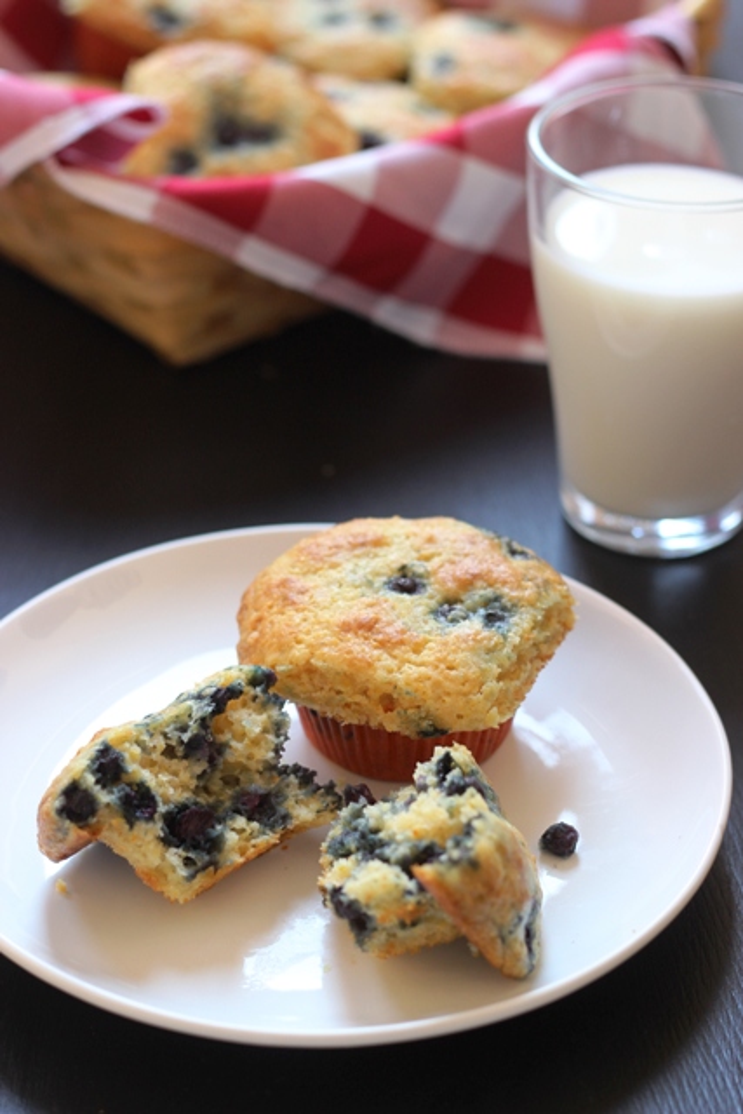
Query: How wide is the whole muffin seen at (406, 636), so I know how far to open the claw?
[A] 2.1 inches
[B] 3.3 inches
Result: [B] 3.3 inches
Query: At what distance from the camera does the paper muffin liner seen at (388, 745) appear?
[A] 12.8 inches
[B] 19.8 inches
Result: [B] 19.8 inches
